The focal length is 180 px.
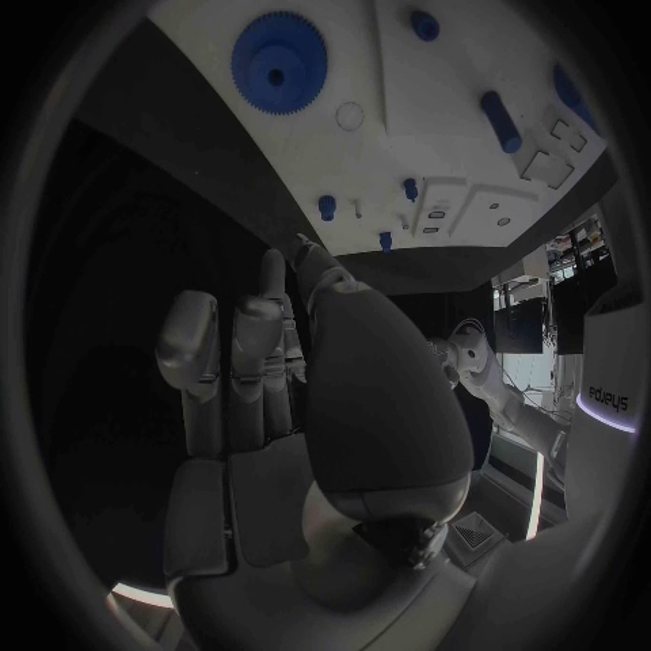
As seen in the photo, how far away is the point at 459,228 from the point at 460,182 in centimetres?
10.0

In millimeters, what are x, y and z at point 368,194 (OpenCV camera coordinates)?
(57, -127, 197)

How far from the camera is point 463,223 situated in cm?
21.0

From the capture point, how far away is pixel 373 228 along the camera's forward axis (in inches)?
10.50

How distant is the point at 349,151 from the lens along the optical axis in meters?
0.14

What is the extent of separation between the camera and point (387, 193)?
0.626 ft

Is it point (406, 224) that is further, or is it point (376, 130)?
point (406, 224)

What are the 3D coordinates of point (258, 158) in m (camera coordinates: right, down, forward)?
(-0.063, -0.133, 0.147)

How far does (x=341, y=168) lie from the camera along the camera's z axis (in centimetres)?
16.2

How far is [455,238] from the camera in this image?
25.8cm

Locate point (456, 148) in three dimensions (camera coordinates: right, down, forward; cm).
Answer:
(12.8, -13.4, 11.3)

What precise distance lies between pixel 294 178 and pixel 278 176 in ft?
0.06

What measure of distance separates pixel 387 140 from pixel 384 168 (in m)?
0.03

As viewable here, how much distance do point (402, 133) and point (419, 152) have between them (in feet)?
0.13

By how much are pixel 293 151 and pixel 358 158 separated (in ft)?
0.21

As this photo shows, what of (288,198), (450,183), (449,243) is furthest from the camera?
(449,243)

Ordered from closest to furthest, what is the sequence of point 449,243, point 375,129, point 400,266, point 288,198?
point 375,129 < point 288,198 < point 449,243 < point 400,266

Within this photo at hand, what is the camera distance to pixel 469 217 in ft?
0.64

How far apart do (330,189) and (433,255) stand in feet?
0.92

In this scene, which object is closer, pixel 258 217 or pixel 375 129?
pixel 375 129

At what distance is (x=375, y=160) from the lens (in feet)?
0.49

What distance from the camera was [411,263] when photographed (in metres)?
0.40

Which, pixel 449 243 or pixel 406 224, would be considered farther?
pixel 449 243
